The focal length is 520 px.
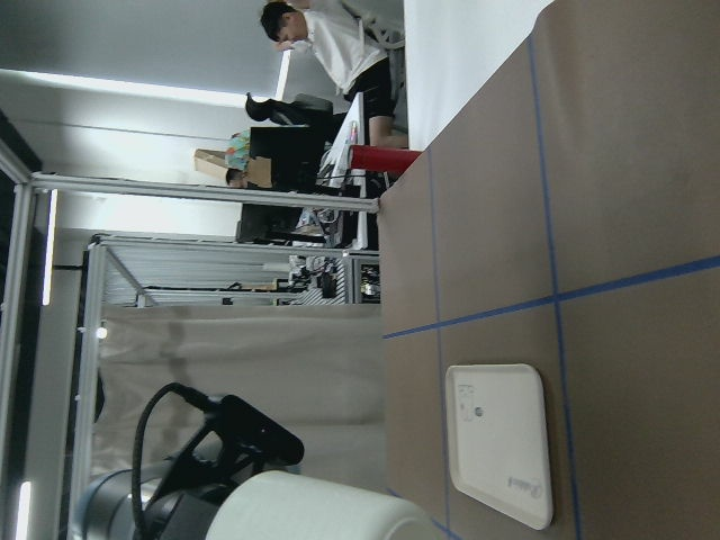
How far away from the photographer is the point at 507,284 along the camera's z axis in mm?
816

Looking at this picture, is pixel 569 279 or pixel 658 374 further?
pixel 569 279

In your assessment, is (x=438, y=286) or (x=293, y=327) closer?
(x=438, y=286)

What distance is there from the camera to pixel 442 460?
1.04m

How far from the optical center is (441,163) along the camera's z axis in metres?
1.08

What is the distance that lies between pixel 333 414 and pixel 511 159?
1.38 meters

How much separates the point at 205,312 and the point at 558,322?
148.7cm

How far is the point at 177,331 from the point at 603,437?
5.208 ft

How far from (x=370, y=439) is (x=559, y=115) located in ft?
5.01

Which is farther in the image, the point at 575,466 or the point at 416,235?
the point at 416,235

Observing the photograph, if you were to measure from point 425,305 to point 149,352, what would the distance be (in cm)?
115.2

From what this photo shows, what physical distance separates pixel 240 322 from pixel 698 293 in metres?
1.65

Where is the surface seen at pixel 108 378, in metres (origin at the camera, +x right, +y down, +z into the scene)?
(-0.877, 0.383, 1.805)

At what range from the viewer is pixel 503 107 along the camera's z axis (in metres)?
0.85

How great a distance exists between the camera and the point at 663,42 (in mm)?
534

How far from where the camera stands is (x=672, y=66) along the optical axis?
52.2cm

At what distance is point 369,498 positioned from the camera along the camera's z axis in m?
0.25

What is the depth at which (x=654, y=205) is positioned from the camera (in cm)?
54.0

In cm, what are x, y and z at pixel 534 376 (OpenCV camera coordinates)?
(24.1, 15.0, 72.2)

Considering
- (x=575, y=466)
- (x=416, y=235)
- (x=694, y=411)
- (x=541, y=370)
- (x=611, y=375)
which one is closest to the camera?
(x=694, y=411)

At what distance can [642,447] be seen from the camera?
1.781 ft

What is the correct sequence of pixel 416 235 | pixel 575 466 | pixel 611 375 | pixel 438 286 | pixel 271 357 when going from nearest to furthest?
pixel 611 375, pixel 575 466, pixel 438 286, pixel 416 235, pixel 271 357

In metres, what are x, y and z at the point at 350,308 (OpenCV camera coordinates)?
(-0.043, 0.158, 2.033)
